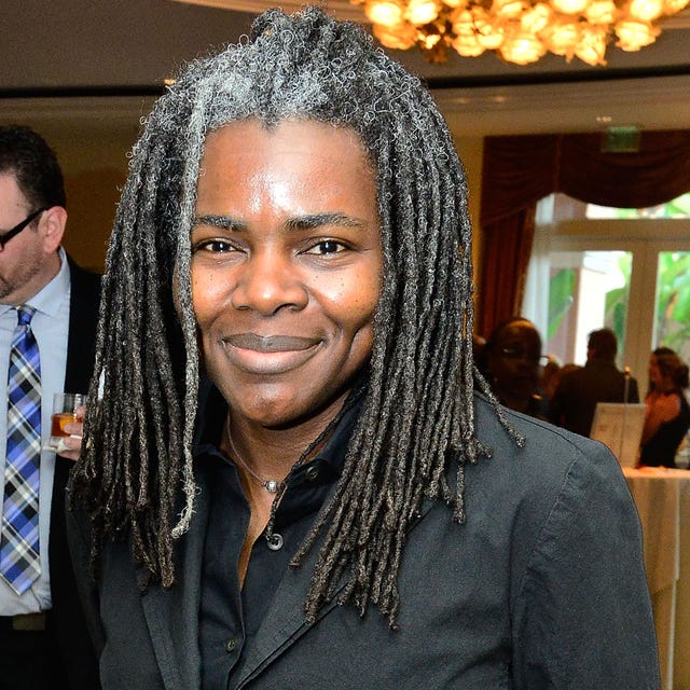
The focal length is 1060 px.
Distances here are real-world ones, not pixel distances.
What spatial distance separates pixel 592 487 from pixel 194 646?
44 cm

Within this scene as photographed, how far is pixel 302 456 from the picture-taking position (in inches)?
45.0

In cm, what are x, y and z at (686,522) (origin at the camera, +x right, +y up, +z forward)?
(148, -77, 458)

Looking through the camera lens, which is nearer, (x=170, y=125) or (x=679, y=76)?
(x=170, y=125)

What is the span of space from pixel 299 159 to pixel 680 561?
3968 mm

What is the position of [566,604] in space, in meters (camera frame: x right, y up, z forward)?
(0.22, -0.25, 1.04)

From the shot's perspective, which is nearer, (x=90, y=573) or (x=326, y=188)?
(x=326, y=188)

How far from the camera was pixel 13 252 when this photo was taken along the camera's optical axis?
265 cm

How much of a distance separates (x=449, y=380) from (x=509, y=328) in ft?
11.5

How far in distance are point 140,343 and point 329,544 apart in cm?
32

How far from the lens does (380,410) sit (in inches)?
43.2

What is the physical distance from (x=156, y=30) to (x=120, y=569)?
630 cm

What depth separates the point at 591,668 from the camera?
3.46ft

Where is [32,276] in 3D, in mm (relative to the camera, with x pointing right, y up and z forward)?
(-777, 171, 2635)

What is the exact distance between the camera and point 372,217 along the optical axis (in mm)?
1055

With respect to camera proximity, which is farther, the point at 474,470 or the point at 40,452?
the point at 40,452

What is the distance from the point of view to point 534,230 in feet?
30.6

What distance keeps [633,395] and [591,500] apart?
19.6ft

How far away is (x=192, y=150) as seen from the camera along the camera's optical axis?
1.09m

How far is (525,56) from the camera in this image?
5.26 metres

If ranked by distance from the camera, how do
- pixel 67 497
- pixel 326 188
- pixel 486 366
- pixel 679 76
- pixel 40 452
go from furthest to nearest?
1. pixel 679 76
2. pixel 486 366
3. pixel 40 452
4. pixel 67 497
5. pixel 326 188

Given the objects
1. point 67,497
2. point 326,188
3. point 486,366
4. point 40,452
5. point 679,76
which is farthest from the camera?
point 679,76

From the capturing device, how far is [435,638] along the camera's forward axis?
1043mm
